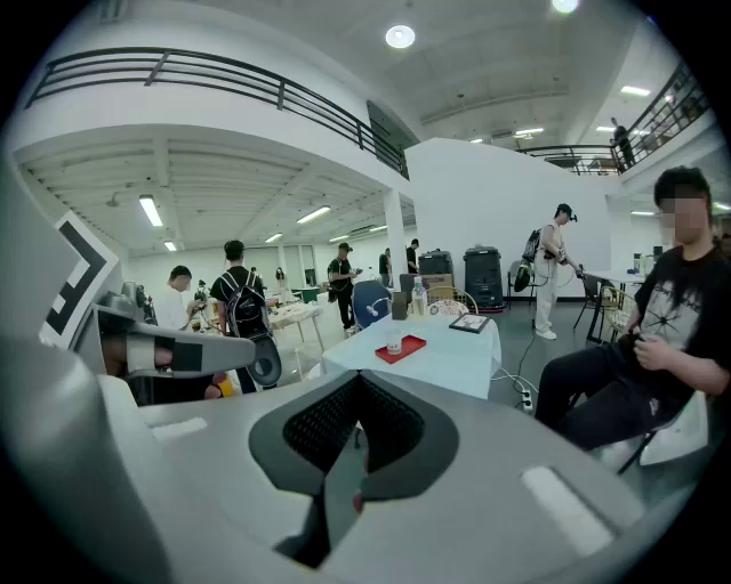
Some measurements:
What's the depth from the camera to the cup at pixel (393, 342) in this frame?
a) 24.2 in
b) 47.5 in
a
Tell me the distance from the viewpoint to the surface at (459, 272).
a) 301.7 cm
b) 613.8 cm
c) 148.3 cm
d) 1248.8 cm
a
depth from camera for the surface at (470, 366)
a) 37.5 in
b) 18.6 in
b
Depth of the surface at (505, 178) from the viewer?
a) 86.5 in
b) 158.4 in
a
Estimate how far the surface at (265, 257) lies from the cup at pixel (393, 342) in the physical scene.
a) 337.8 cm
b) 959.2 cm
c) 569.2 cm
c
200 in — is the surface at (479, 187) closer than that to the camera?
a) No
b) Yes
b
